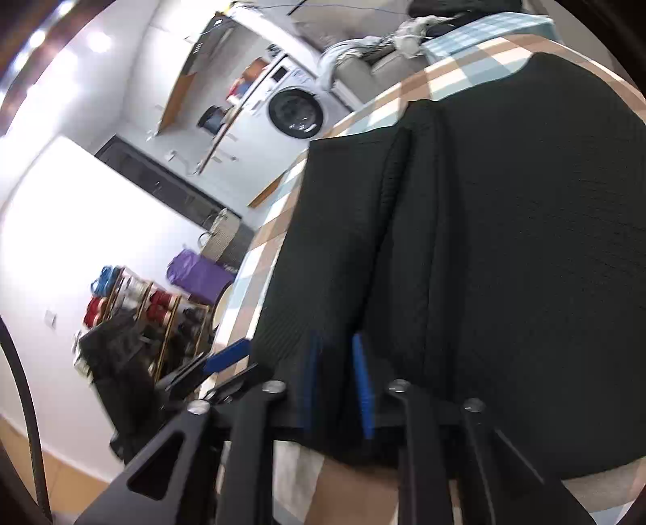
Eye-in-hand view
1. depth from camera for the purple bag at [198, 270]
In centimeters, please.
164.1 centimeters.
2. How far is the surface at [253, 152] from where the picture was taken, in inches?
95.5 inches.
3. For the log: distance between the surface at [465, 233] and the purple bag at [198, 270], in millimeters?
1863 millimeters.
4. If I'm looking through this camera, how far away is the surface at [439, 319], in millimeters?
121 millimeters.
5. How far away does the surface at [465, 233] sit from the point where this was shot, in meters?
0.134 meters.
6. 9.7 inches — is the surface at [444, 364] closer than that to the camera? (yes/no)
Yes.
